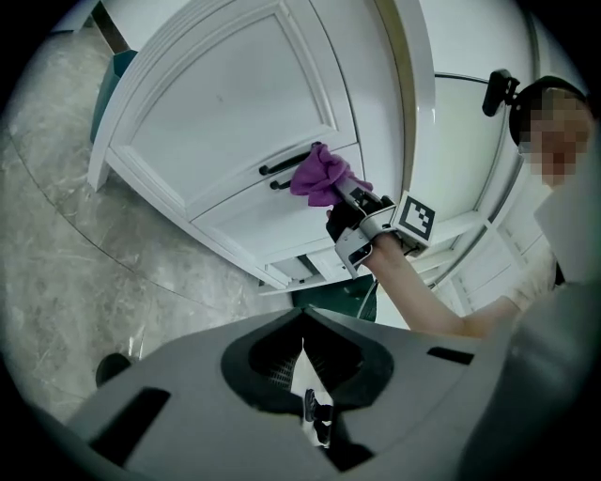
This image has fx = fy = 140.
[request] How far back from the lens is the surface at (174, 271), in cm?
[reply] Looks like 40.0 cm.
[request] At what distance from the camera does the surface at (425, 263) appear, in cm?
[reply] 211.4 cm, roughly.
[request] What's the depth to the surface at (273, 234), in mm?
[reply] Its depth is about 401 mm.
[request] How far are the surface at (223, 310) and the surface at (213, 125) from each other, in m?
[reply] approx 0.667 m
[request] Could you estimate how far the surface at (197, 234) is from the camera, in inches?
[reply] The camera is 14.5 in from the surface at (197, 234).
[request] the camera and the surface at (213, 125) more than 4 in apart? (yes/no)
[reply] Yes.
